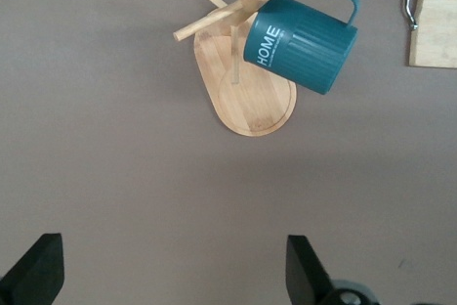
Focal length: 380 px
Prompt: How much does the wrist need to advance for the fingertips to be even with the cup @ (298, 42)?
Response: around 21 centimeters

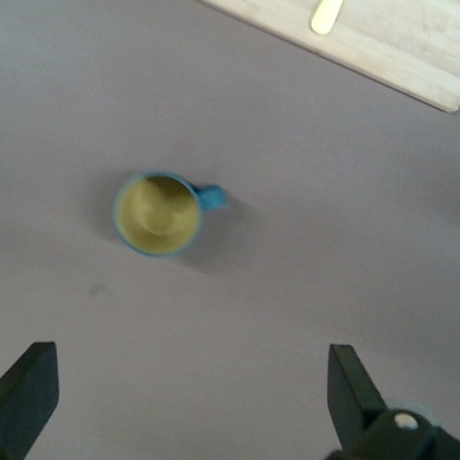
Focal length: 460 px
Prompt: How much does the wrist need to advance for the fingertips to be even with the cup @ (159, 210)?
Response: around 37 centimeters

